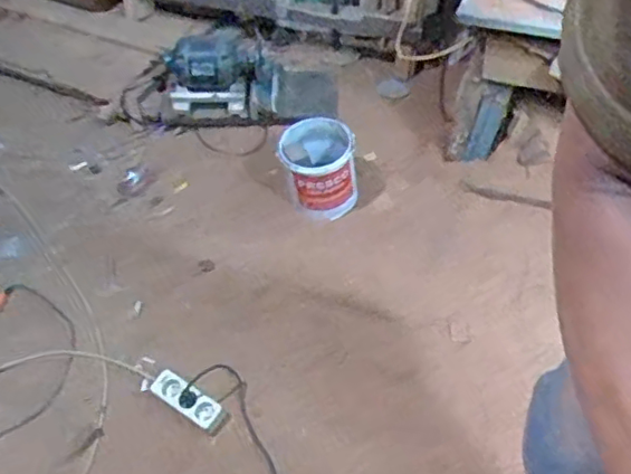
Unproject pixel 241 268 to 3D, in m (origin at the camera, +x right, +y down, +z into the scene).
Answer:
(-0.182, 0.079, 1.656)

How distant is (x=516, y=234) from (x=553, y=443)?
1051 mm

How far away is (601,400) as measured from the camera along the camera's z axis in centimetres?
26.1

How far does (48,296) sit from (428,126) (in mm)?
1105

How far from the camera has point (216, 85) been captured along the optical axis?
1.981 m

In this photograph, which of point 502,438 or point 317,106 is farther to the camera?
point 317,106

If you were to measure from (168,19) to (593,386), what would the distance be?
2.282 m

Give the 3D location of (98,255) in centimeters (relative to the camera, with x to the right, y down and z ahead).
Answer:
(-57.6, 4.9, 178.6)

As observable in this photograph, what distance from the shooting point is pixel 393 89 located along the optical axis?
203.6 centimetres

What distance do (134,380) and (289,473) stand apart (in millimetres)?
410

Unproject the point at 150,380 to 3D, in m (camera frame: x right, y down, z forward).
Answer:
(-0.357, 0.310, 1.453)

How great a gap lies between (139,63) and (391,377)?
1390 millimetres

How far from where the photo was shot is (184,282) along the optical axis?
167.3 centimetres

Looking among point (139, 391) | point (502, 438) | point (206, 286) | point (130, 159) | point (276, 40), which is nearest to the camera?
point (502, 438)

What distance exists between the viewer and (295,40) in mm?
2223

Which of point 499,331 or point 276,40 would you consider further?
point 276,40

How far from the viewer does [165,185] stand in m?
1.938

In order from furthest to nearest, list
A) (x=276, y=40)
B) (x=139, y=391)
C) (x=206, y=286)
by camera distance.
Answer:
(x=276, y=40)
(x=206, y=286)
(x=139, y=391)

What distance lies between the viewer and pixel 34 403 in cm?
147.7

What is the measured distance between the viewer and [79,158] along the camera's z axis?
6.788ft

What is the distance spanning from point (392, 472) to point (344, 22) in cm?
149.9

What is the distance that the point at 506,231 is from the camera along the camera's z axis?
1614 mm
